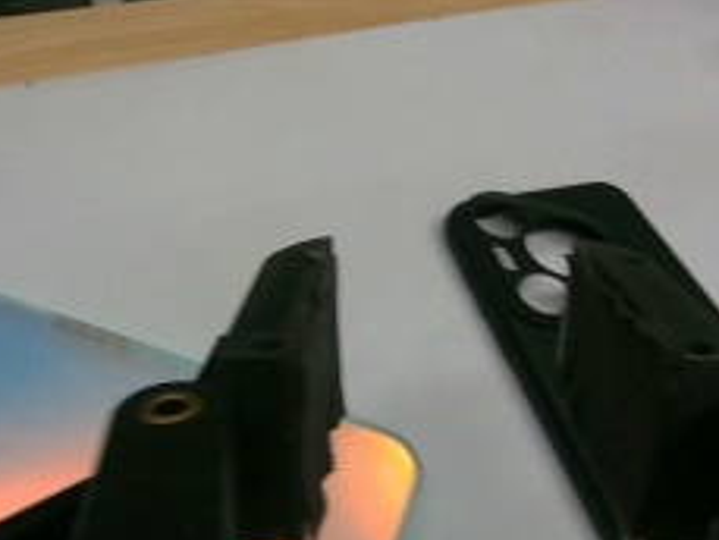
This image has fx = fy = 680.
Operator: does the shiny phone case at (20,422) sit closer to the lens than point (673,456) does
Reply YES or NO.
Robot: NO.
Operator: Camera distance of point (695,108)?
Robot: 32.4 cm.
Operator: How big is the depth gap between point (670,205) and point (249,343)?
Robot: 19.3 cm.
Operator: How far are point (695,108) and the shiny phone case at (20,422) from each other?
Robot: 31.3 cm.
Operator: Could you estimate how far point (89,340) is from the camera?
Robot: 20.8 cm.
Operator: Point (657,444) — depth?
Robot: 7.5 cm.
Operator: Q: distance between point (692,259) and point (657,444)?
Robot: 20.2 cm.
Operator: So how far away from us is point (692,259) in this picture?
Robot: 25.2 cm.
